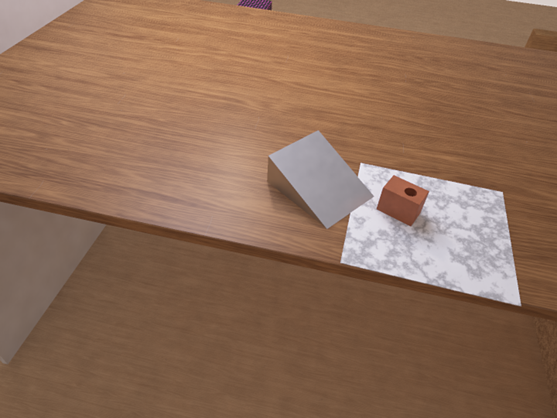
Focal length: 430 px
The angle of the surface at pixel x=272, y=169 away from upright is 0°.
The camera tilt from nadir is 45°.
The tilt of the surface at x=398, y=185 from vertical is 90°.
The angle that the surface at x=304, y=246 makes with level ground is 0°.
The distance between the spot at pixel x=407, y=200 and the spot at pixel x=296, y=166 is 22 cm.
